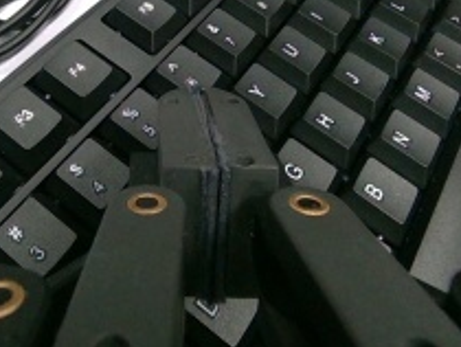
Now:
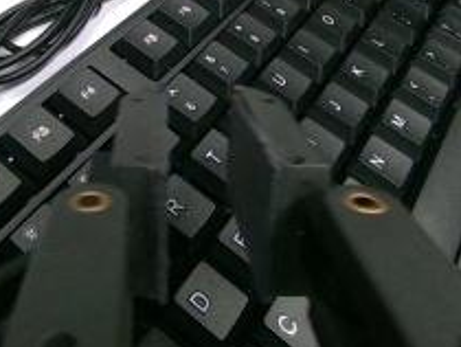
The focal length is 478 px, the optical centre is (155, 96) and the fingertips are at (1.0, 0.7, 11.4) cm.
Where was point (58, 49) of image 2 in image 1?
[44, 22]
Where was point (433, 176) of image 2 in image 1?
out of view
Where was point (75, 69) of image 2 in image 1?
[62, 43]
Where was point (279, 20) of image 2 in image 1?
out of view
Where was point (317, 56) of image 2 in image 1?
[331, 22]
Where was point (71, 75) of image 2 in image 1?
[58, 51]
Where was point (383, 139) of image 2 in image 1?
[407, 114]
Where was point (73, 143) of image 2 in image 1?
[61, 128]
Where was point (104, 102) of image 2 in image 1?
[95, 80]
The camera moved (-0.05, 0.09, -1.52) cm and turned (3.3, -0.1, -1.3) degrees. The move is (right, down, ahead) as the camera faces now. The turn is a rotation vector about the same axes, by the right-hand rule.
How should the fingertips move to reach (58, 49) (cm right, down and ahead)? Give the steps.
Same point in image 1: (44, 22)
Lens distortion: small
Without the rotation = (44, 22) rotated by (-3.3, 0.1, 1.3) degrees = (47, 48)
Parallax in x = 47 - 58 = -11 px
Pixels from centre = 47 - 155 = -108 px
Depth = (focal length × move right - pixels from centre × move ahead) / parallax = (478 × (-0.05) - (-108) × (-1.52)) / (-11) = (-23.9 - 164.16) / (-11) = -188.06 / (-11) = 17.1 cm
Right of the camera = (x - centre x) × depth / focal length = (58 - 155) × 17.1 / 478 = -3.5 cm
Down from the camera = (y - centre y) × depth / focal length = (49 - 96) × 17.1 / 478 = -1.7 cm
Offset = (right, down, depth) - fingertips = (-3.5, -1.7, 17.1) - (1.0, 0.7, 11.4) = (-4.5, -2.4, 5.7) cm
Between the fingers? no
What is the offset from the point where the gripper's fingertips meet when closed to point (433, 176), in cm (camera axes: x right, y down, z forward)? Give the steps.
Same point in image 1: out of view, so can't triangulate
Estimated depth ≈ 14.1 cm
Right of the camera = (x - centre x) × depth / focal length = (433 - 155) × 14.1 / 478 = 8.2 cm
Down from the camera = (y - centre y) × depth / focal length = (176 - 96) × 14.1 / 478 = 2.4 cm
Offset = (right, down, depth) - fingertips = (8.2, 2.4, 14.1) - (1.0, 0.7, 11.4) = (7.2, 1.7, 2.7) cm
Between the fingers? no
